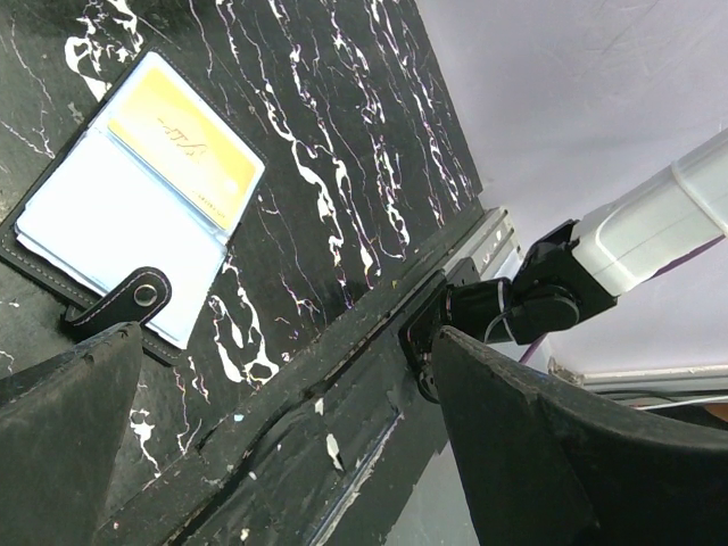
Someone directly behind the camera, looking where it looks, wants to face the card holder at <139, 296>. Should they turn left or right?
left
To hide the part of the card holder at <139, 296>, which half of the photo should you cover, the left or right?
left
